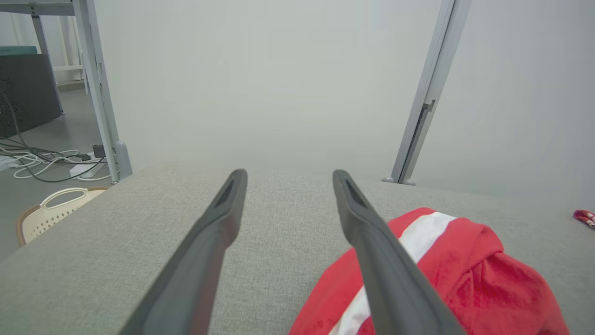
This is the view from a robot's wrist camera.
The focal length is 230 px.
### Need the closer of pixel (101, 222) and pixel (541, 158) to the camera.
Pixel (101, 222).

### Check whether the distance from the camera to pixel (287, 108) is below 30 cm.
No.

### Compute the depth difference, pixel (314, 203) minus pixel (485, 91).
-27.0 cm.

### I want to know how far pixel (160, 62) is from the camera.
72.8 cm.

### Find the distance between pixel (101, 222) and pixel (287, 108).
55.3 cm.

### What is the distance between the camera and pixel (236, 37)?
66.9 cm.

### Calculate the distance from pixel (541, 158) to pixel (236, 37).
102.3 cm.

